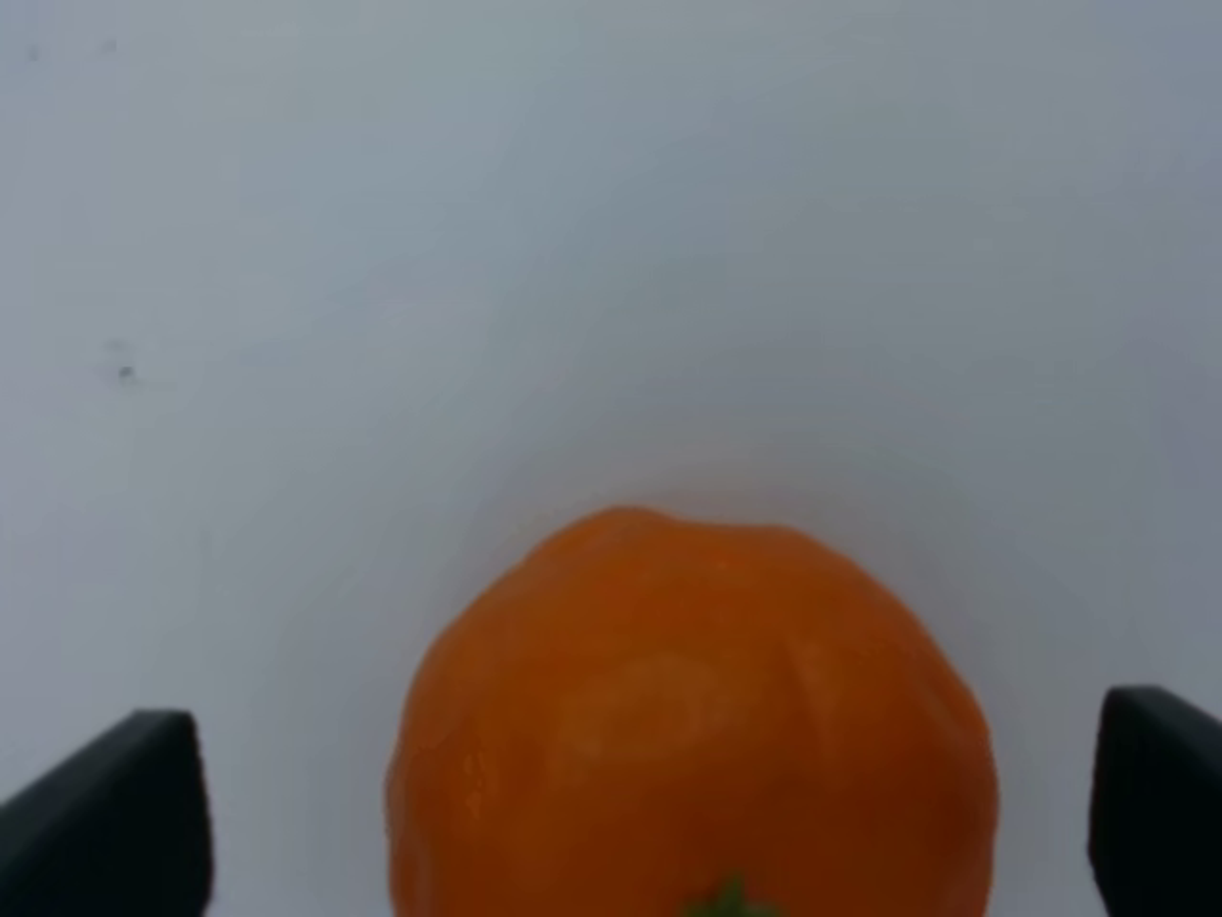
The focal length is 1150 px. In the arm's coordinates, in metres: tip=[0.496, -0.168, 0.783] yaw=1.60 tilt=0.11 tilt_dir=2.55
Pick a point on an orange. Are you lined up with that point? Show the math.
Orange: pixel (697, 717)
Where the gripper would land: (651, 761)
Error right in the picture: about 0.005 m
Error up in the picture: about 0.003 m
Picture right, in the arm's axes = (cos(yaw), sin(yaw)) = (cos(1.60), sin(1.60)) = (-0.029, 1.000)
Picture up, in the arm's axes = (-sin(yaw), cos(yaw)) = (-1.000, -0.029)
Move = error right * picture right + error up * picture up = 0.005 * (-0.029, 1.000) + 0.003 * (-1.000, -0.029) = (-0.003, 0.005) m
New position = tip + move = (0.496, -0.168) + (-0.003, 0.005) = (0.493, -0.163) m
Distance to move = sqrt((-0.003)^2 + 0.005^2) = 0.006 m
Lined up (within 0.02 m)? 0.006 < 0.02, so yes
